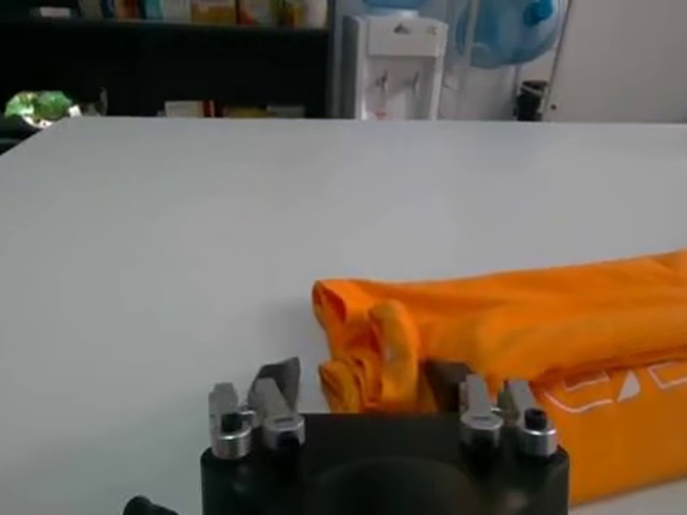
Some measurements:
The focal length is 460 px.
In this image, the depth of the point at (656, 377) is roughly 254 mm.
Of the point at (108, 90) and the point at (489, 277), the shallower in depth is the point at (489, 277).
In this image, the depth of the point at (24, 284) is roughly 287 mm.
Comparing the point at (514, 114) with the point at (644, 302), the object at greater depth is the point at (514, 114).
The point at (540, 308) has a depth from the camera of 279 mm.
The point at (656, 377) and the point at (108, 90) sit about 1979 mm from each other.
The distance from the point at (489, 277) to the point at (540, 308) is 36 mm.
